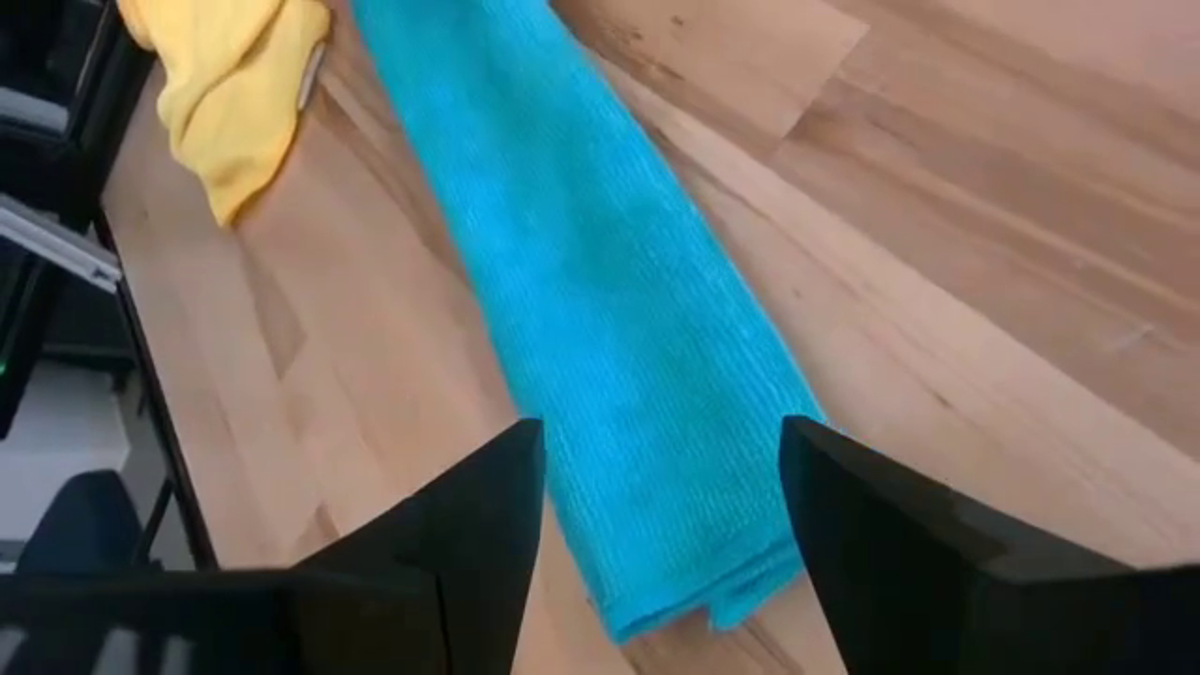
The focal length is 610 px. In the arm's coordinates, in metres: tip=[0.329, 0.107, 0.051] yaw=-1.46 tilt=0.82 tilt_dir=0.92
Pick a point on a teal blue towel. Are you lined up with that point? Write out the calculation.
Teal blue towel: pixel (647, 364)
Where the gripper would land if it went straight down: (792, 444)
Error right in the image ~ -0.038 m
Error up in the image ~ 0.023 m
Image right, in the arm's axes = (cos(yaw), sin(yaw)) = (cos(-1.46), sin(-1.46)) = (0.111, -0.994)
Image up, in the arm's axes = (-sin(yaw), cos(yaw)) = (0.994, 0.111)
Move = error right * image right + error up * image up = -0.038 * (0.111, -0.994) + 0.023 * (0.994, 0.111) = (0.019, 0.040) m
New position = tip + move = (0.329, 0.107) + (0.019, 0.040) = (0.348, 0.147) m
Length of the move = sqrt(0.019**2 + 0.040**2) = 0.044 m
Lined up (within 0.02 m)? 0.044 >= 0.02, so no
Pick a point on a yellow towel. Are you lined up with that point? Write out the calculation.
Yellow towel: pixel (235, 45)
Where the gripper would land if it went straight down: (792, 444)
Error right in the image ~ -0.313 m
Error up in the image ~ 0.231 m
Image right, in the arm's axes = (cos(yaw), sin(yaw)) = (cos(-1.46), sin(-1.46)) = (0.111, -0.994)
Image up, in the arm's axes = (-sin(yaw), cos(yaw)) = (0.994, 0.111)
Move = error right * image right + error up * image up = -0.313 * (0.111, -0.994) + 0.231 * (0.994, 0.111) = (0.195, 0.337) m
New position = tip + move = (0.329, 0.107) + (0.195, 0.337) = (0.524, 0.444) m
Length of the move = sqrt(0.195**2 + 0.337**2) = 0.389 m
Lined up (within 0.02 m)? 0.389 >= 0.02, so no
